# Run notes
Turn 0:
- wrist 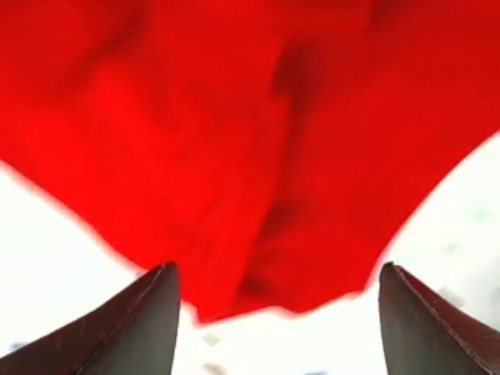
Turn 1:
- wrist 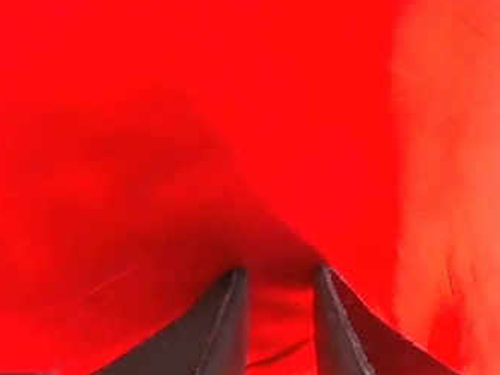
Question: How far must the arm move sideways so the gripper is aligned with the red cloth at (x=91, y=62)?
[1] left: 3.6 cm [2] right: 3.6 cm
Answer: [1] left: 3.6 cm

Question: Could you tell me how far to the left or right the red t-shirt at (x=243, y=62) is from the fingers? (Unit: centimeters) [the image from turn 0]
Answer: left: 1.1 cm

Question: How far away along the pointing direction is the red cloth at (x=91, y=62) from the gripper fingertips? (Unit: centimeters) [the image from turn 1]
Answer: 1.4 cm

